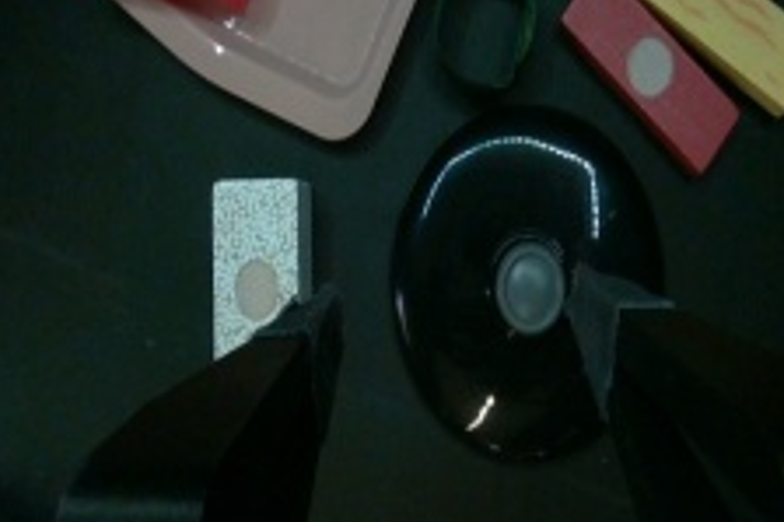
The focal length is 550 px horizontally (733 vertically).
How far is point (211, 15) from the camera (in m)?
0.24
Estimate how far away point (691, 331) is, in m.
0.10
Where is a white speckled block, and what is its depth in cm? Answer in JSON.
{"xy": [260, 225], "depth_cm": 22.3}
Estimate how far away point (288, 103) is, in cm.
23.1
